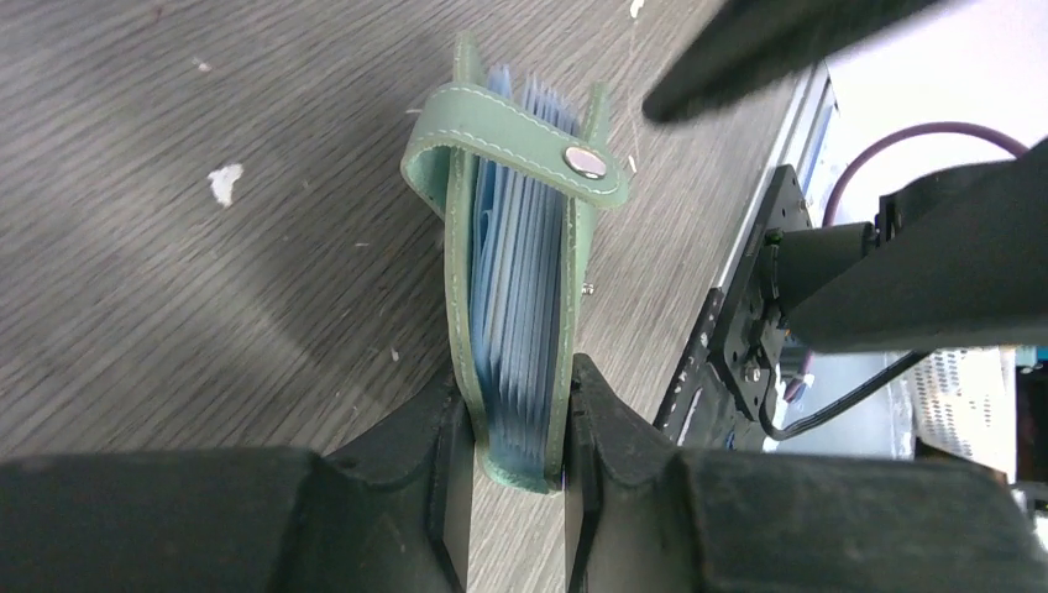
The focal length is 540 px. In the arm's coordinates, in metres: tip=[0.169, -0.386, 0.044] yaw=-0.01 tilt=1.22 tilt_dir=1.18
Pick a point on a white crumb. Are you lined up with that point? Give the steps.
White crumb: pixel (224, 178)
Going straight down, the gripper lands at: (449, 367)
Gap right in the image ≈ -0.071 m
Gap up in the image ≈ 0.040 m
Image right, in the arm's axes = (cos(yaw), sin(yaw)) = (cos(-0.01), sin(-0.01)) = (1.000, -0.010)
Image up, in the arm's axes = (-sin(yaw), cos(yaw)) = (0.010, 1.000)
Move = gap right · image right + gap up · image up = -0.071 · (1.000, -0.010) + 0.040 · (0.010, 1.000) = (-0.071, 0.041) m
New position = tip + move = (0.169, -0.386) + (-0.071, 0.041) = (0.098, -0.345) m
Distance to move = √((-0.071)² + 0.041²) = 0.082 m
Lined up (within 0.02 m)? 0.082 ≥ 0.02, so no
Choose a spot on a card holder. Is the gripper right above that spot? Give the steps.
Card holder: pixel (511, 169)
Going straight down, the gripper lands at: (449, 367)
Gap right in the image ≈ -0.030 m (measured in the arm's xy plane; from this camera angle, the point appears right of the landing spot)
Gap up in the image ≈ 0.039 m
Image right, in the arm's axes = (cos(yaw), sin(yaw)) = (cos(-0.01), sin(-0.01)) = (1.000, -0.010)
Image up, in the arm's axes = (-sin(yaw), cos(yaw)) = (0.010, 1.000)
Move = gap right · image right + gap up · image up = -0.030 · (1.000, -0.010) + 0.039 · (0.010, 1.000) = (-0.030, 0.039) m
New position = tip + move = (0.169, -0.386) + (-0.030, 0.039) = (0.139, -0.347) m
Distance to move = √((-0.030)² + 0.039²) = 0.049 m
Lined up (within 0.02 m)? 0.049 ≥ 0.02, so no
